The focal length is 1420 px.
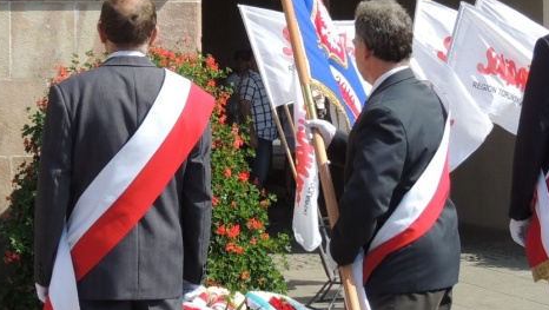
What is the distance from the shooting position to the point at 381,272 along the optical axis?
4591 millimetres

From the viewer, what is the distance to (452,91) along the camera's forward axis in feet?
25.8

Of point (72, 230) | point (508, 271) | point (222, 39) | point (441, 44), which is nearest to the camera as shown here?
point (72, 230)

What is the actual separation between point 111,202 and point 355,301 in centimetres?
83

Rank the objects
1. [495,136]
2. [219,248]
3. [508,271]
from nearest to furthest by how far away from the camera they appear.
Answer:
[219,248]
[508,271]
[495,136]

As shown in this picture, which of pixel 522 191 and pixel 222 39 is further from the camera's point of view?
pixel 222 39

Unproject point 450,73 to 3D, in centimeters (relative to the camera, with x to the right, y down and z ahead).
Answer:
(98, -45, 788)

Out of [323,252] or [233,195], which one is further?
[323,252]

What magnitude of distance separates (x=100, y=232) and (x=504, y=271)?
630 centimetres

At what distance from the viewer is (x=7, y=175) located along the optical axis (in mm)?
8214

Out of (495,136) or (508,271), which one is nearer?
(508,271)

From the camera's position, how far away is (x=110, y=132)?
440 cm

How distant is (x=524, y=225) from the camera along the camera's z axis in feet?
17.2

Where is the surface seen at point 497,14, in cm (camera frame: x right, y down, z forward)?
(128, -81, 817)

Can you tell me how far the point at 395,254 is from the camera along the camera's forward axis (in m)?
4.57

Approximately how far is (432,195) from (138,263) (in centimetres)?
97

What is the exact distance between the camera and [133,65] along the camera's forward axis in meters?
4.51

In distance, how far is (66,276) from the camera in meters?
4.43

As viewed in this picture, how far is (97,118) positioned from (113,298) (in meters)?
0.56

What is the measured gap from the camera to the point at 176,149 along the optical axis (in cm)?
446

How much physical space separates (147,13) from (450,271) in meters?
1.30

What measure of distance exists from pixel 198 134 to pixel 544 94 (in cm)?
135

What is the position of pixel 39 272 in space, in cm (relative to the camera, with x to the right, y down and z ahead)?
(-74, 37, 448)
